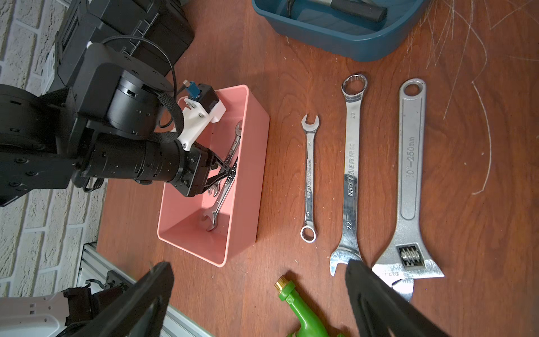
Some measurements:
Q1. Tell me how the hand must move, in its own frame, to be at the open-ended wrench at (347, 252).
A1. right: 107 millimetres, down: 111 millimetres, forward: 109 millimetres

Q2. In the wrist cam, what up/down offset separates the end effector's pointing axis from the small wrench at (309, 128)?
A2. up: 7 millimetres

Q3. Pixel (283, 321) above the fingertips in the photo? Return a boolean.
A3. false

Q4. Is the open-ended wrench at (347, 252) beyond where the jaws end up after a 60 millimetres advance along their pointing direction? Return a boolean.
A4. true

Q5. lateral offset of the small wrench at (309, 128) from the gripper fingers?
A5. right: 70 millimetres

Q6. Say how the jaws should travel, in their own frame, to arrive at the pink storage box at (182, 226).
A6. left: 148 millimetres, down: 158 millimetres, forward: 200 millimetres

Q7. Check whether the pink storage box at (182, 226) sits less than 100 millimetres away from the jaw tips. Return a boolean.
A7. false

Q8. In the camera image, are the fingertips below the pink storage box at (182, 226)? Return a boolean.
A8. true

